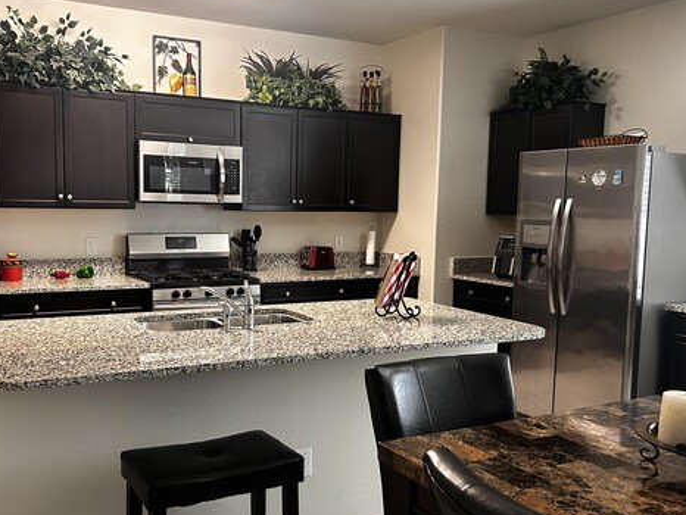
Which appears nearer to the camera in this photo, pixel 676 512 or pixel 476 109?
pixel 676 512

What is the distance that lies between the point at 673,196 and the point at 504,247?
4.21 feet

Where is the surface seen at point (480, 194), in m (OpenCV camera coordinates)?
(1.04, -0.47, 5.26)

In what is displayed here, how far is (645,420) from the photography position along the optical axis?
6.03 ft

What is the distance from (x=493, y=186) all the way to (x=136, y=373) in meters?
3.76

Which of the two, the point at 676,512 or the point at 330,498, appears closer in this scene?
the point at 676,512

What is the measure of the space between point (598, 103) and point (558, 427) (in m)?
3.52

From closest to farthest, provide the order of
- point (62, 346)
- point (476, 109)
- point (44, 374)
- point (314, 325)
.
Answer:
1. point (44, 374)
2. point (62, 346)
3. point (314, 325)
4. point (476, 109)

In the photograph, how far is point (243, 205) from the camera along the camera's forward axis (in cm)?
484

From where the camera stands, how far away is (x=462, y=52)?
505 centimetres

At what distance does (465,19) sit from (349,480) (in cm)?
332

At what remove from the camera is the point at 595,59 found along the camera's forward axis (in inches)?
190

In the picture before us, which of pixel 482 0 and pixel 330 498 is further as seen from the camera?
pixel 482 0

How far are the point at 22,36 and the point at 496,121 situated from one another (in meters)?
3.30

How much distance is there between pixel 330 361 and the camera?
279 cm

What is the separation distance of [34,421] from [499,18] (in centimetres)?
396

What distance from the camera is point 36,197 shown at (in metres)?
4.12

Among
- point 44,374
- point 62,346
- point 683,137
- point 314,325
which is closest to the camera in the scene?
point 44,374

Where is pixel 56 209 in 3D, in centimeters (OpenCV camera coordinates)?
(-190, -32, 441)

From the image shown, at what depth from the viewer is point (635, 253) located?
374 cm

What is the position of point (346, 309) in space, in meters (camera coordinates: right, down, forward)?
(0.01, 0.25, 3.24)

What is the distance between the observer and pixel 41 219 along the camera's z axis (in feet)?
14.5

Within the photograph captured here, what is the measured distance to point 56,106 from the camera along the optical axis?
13.5 feet
